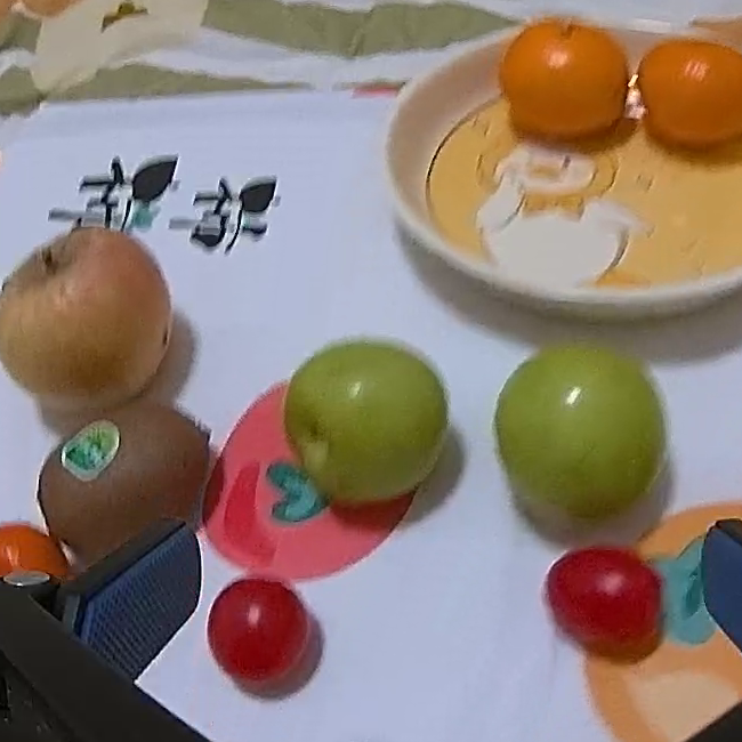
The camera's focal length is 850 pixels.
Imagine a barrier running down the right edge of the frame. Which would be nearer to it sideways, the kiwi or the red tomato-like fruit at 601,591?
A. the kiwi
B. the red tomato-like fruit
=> B
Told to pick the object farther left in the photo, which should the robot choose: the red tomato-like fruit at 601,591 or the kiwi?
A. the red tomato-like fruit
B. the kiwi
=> B
